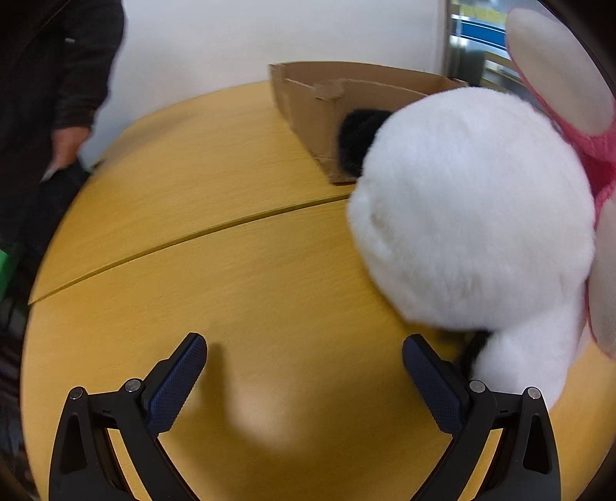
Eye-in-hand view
Query: How far back from the lens is the spot at pixel 443,346? [millimeters] Answer in JSON.
Result: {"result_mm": 120}
Query: How far back from the lens is the spot at pixel 328,306? [millimeters] Answer in JSON.
Result: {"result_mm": 144}
Query: How far back from the lens is the spot at pixel 251,463? [millimeters] Answer in JSON.
Result: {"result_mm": 84}
Query: How far back from the lens is the spot at pixel 360,264? [millimeters] Answer in JSON.
Result: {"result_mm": 162}
Query: How far back from the lens is the spot at pixel 290,388? [millimeters] Answer in JSON.
Result: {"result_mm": 112}
Query: How far back from the lens is the spot at pixel 386,312? [millimeters] Answer in JSON.
Result: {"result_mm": 139}
Query: How far away from the viewer does the spot at pixel 198,122 sit? [millimeters] Answer in JSON.
Result: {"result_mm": 393}
